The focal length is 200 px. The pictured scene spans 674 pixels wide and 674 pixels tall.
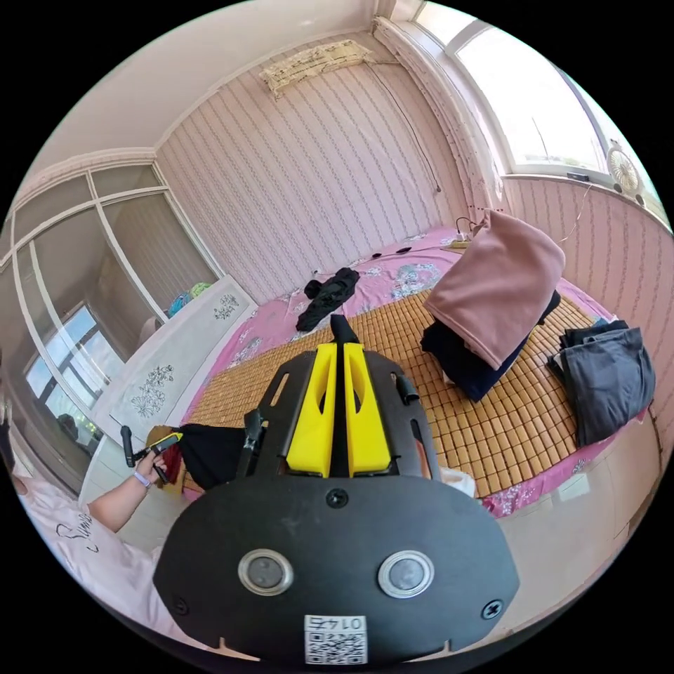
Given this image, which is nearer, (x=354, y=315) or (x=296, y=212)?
(x=354, y=315)

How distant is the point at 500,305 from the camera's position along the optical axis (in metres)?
0.355

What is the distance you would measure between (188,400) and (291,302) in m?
1.300

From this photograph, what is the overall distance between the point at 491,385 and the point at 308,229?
7.043ft

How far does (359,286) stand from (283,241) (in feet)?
3.968

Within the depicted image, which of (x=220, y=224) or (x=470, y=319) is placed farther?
(x=220, y=224)

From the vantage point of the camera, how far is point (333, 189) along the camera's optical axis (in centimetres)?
163.7

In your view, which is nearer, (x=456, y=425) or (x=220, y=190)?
(x=456, y=425)

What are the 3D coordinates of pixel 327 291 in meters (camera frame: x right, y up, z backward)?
(-0.086, 0.392, -1.431)

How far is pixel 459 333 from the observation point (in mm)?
414

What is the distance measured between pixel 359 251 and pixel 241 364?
167.0 centimetres

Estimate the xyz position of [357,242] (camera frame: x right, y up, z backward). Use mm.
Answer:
(205, 1116, -1991)

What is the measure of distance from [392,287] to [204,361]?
168.3 cm

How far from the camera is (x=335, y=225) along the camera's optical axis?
1887 mm

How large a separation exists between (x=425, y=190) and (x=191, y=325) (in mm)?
2693

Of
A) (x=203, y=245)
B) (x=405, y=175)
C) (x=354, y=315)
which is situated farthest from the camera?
(x=203, y=245)

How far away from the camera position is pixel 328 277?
1942mm

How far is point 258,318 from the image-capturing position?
2109 millimetres

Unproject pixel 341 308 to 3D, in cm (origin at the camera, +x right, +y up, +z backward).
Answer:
(1.7, 24.0, -130.2)

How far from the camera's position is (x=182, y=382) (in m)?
1.283

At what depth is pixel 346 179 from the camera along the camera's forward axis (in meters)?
1.565

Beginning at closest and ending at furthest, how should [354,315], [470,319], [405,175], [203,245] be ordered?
[470,319] < [354,315] < [405,175] < [203,245]

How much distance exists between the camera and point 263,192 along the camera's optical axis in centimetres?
163.8
